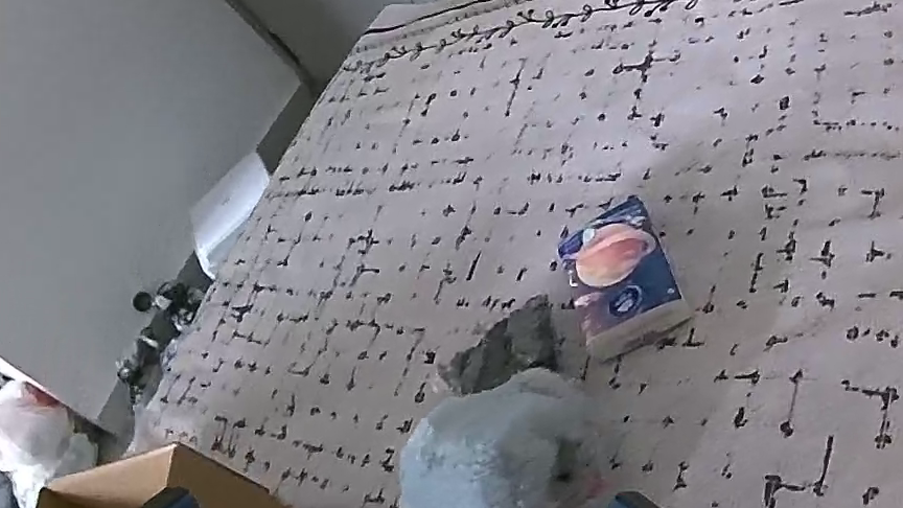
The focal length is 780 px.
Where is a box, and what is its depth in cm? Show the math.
Pixel: (624, 291)
Edge pixels: (569, 299), (666, 257)
Size in the image = √((666 − 569)² + (299 − 257)²) = 106 px
Physical size ≈ 5.0 cm
Distance from the camera = focal length × physical size ÷ size in the image = 780 × 5.0 ÷ 106 = 36.8 cm
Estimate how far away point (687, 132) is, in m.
0.401
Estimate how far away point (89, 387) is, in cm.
143.6
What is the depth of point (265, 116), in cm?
166.5
